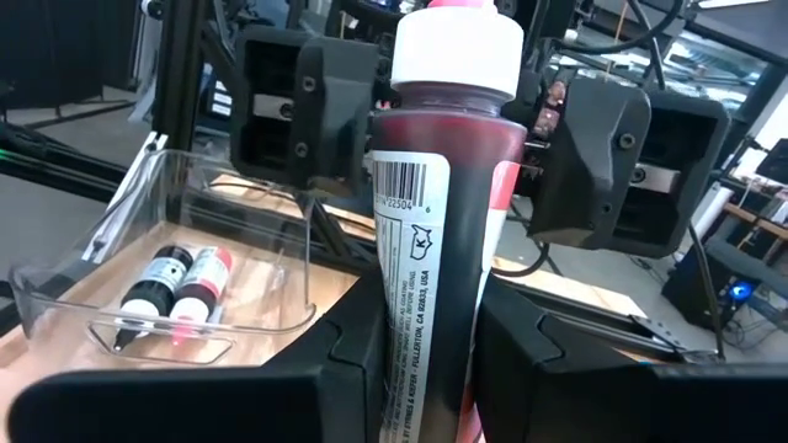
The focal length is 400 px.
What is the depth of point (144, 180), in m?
0.422
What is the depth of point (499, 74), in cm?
7.6
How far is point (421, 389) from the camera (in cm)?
8.5
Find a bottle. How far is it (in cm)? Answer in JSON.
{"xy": [447, 147], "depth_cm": 7.6}
